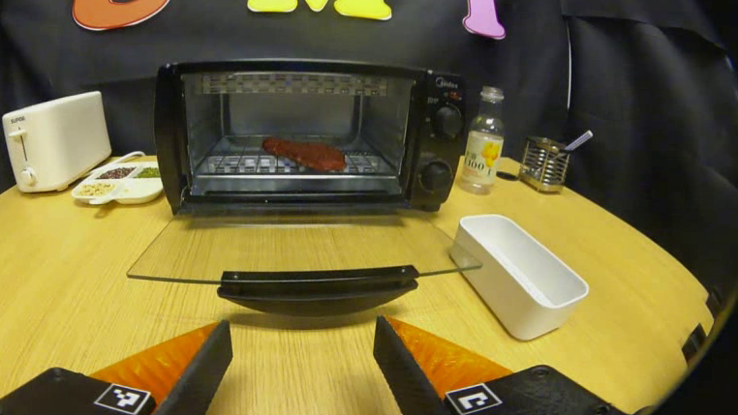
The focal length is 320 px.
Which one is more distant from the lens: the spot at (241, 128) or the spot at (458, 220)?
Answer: That's the spot at (241, 128).
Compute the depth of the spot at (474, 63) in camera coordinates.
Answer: 0.679 m or so.
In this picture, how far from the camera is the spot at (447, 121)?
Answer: I'd say 0.306 m.
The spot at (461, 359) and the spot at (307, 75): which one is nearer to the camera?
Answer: It looks like the spot at (461, 359) is nearer.
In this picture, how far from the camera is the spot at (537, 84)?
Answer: It's about 0.763 m away.
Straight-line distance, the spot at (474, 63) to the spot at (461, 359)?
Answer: Estimated: 0.783 m.
